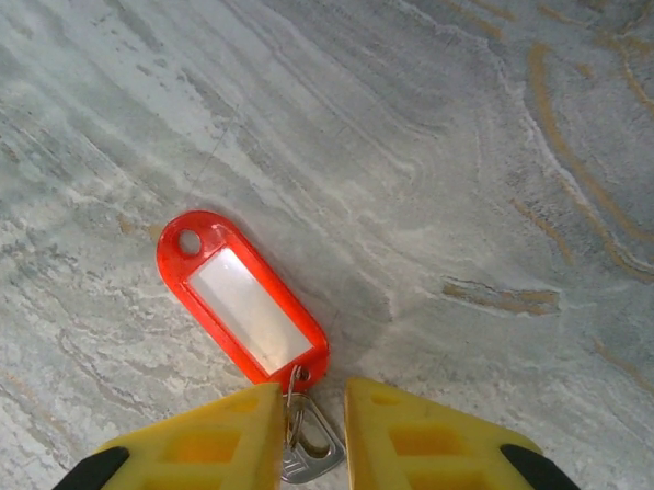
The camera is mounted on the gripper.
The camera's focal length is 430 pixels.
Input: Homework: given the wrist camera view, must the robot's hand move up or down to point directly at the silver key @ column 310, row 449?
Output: down
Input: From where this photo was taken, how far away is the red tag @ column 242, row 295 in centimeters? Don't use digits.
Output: ten centimetres
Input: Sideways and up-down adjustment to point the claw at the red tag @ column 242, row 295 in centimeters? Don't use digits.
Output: two centimetres to the left and two centimetres up
